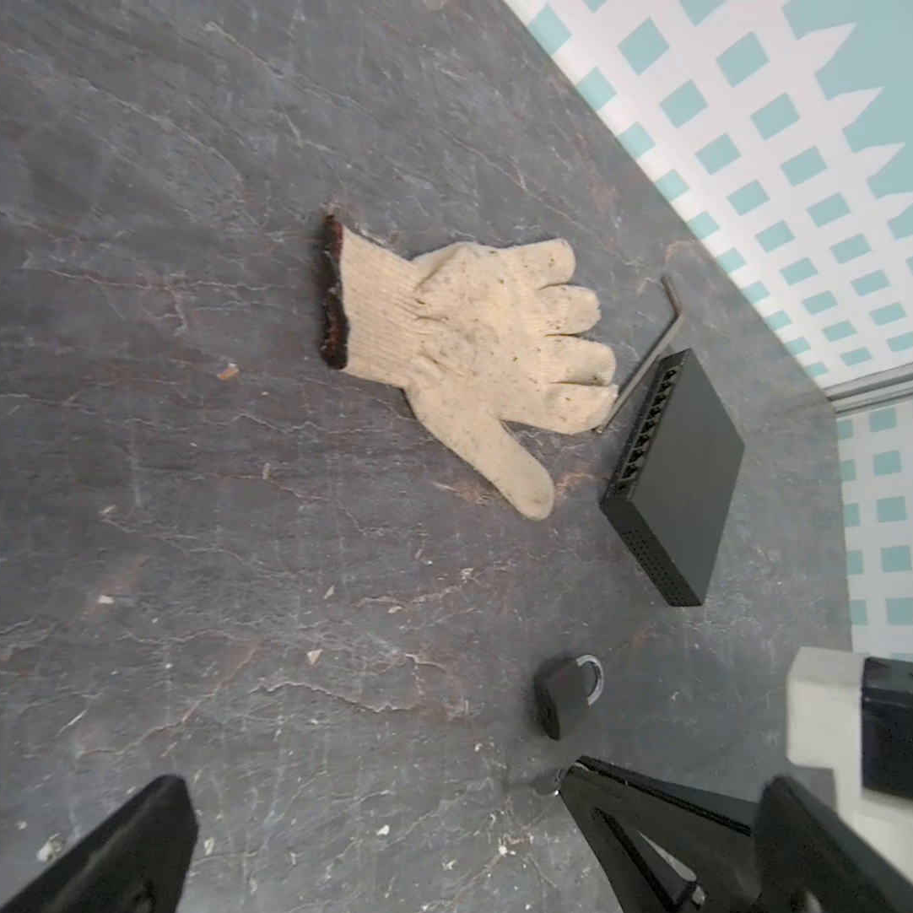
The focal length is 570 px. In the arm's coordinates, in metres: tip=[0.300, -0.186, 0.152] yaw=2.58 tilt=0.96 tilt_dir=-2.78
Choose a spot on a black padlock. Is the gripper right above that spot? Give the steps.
Black padlock: at (566, 701)
Going straight down, the gripper lands at: (194, 726)
Offset right in the picture ≈ 0.188 m
Offset up in the picture ≈ -0.004 m
Picture right, in the arm's axes = (cos(yaw), sin(yaw)) = (cos(2.58), sin(2.58)) = (-0.846, 0.533)
Picture up, in the arm's axes = (-sin(yaw), cos(yaw)) = (-0.533, -0.846)
Move = offset right × picture right + offset up × picture up = 0.188 × (-0.846, 0.533) + (-0.004) × (-0.533, -0.846) = (-0.157, 0.104) m
New position = tip + move = (0.300, -0.186) + (-0.157, 0.104) = (0.143, -0.082) m
Distance to move = √((-0.157)² + 0.104²) = 0.188 m
Lined up (within 0.02 m)? 0.188 ≥ 0.02, so no
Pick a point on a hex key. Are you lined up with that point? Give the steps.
Hex key: at (668, 333)
Going straight down, the gripper lands at: (194, 726)
Offset right in the picture ≈ 0.336 m
Offset up in the picture ≈ 0.255 m
Picture right, in the arm's axes = (cos(yaw), sin(yaw)) = (cos(2.58), sin(2.58)) = (-0.846, 0.533)
Picture up, in the arm's axes = (-sin(yaw), cos(yaw)) = (-0.533, -0.846)
Move = offset right × picture right + offset up × picture up = 0.336 × (-0.846, 0.533) + 0.255 × (-0.533, -0.846) = (-0.420, -0.037) m
New position = tip + move = (0.300, -0.186) + (-0.420, -0.037) = (-0.120, -0.223) m
Distance to move = √((-0.420)² + (-0.037)²) = 0.422 m
Lined up (within 0.02 m)? 0.422 ≥ 0.02, so no
